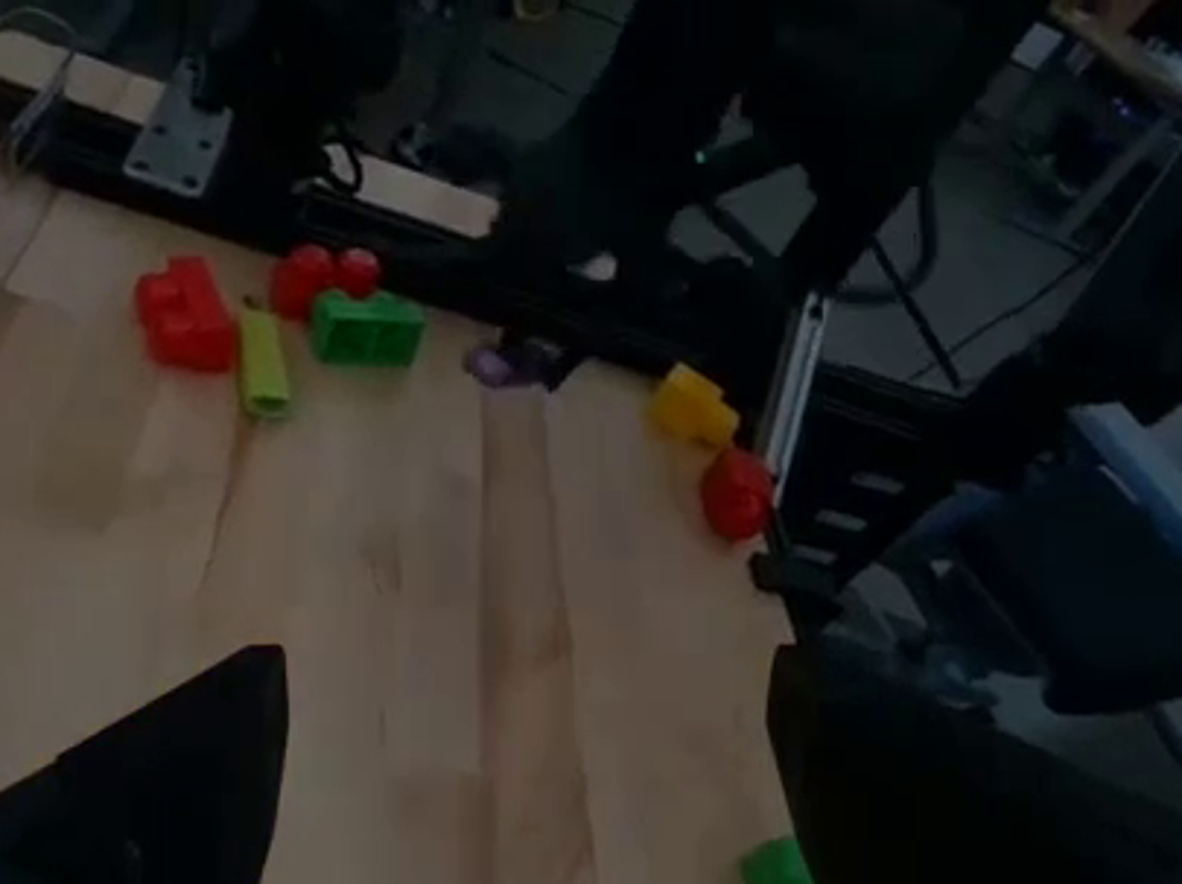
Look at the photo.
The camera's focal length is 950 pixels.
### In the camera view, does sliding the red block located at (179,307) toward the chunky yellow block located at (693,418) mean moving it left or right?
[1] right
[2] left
1

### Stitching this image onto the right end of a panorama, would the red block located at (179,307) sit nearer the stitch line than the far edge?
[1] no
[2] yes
2

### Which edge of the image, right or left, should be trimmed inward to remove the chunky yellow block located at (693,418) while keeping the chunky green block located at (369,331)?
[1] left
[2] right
2

